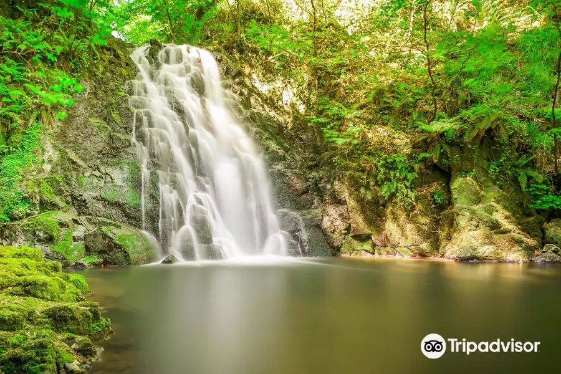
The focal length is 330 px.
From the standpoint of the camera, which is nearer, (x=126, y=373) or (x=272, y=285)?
(x=126, y=373)

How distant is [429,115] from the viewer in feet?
34.7

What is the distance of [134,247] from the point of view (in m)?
7.12

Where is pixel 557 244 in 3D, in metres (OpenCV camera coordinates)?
(7.18, 1.48, 8.67)

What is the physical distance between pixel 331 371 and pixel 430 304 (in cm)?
244

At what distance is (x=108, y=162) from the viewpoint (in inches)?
325

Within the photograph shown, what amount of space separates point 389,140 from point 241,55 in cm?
722

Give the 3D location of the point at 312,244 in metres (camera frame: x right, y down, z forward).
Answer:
(0.92, 1.63, 9.59)

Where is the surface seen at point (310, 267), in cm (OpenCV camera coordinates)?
(64, 176, 728)

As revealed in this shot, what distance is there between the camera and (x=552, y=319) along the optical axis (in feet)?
12.4

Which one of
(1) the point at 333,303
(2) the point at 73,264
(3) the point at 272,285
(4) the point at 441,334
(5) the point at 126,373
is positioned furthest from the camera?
(2) the point at 73,264

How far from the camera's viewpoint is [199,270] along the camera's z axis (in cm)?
648

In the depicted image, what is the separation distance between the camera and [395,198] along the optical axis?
9.89 metres

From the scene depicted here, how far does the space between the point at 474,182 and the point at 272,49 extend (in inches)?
327

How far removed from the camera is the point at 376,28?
488 inches

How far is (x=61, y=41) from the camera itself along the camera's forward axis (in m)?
8.45

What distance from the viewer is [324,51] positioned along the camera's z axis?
12.3 m

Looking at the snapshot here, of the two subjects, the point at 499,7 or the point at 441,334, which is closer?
the point at 441,334

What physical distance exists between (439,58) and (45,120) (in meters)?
10.3

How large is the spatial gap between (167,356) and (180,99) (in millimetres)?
9247

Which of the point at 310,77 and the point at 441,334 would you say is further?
the point at 310,77

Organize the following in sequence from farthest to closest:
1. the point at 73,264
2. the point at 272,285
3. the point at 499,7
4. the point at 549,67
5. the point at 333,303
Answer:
the point at 499,7
the point at 549,67
the point at 73,264
the point at 272,285
the point at 333,303

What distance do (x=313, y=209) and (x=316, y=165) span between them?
179 cm
